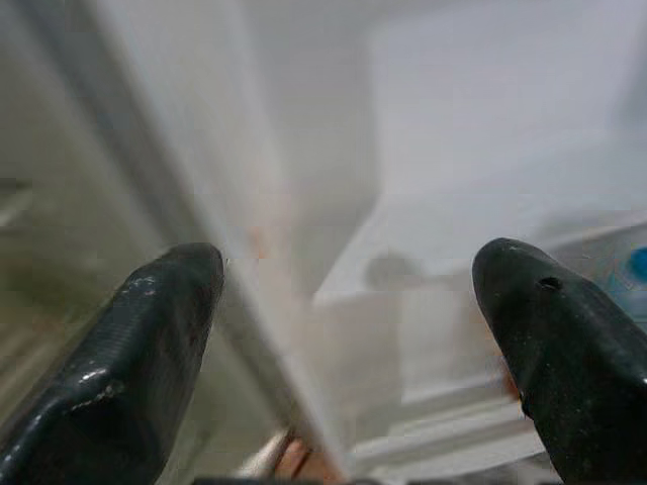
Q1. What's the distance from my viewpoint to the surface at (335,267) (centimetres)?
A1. Approx. 26.0 centimetres.

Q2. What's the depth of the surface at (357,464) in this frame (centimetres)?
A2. Approx. 39.4 centimetres.

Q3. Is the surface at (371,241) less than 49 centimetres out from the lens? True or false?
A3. True.

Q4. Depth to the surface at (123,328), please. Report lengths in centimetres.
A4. Approx. 6.2 centimetres.

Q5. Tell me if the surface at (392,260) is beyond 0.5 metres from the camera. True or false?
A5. False.

